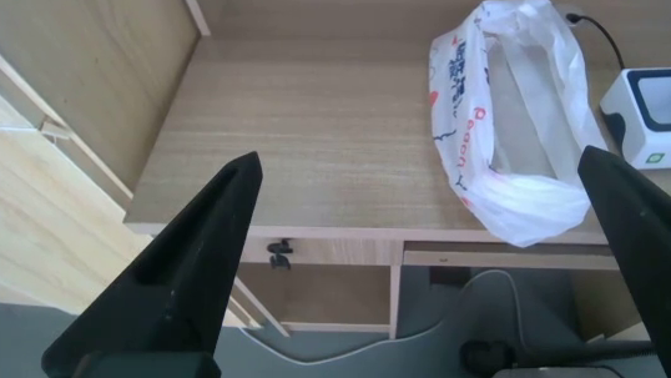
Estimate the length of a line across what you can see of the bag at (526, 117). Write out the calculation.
Physical span: about 18.4 cm
Edges: (435, 141), (586, 102)
Span in the image = sqrt((586 - 435)^2 + (141 - 102)^2) = 156 px
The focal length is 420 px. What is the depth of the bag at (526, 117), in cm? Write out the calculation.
Depth = focal length * physical span / span in the image = 420 * 18.4 / 156 = 49.5 cm
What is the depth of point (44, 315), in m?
1.13
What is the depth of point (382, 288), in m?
1.00
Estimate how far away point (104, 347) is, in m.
0.07
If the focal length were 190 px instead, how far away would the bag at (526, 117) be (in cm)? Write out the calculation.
Depth = focal length * physical span / span in the image = 190 * 18.4 / 156 = 22.4 cm
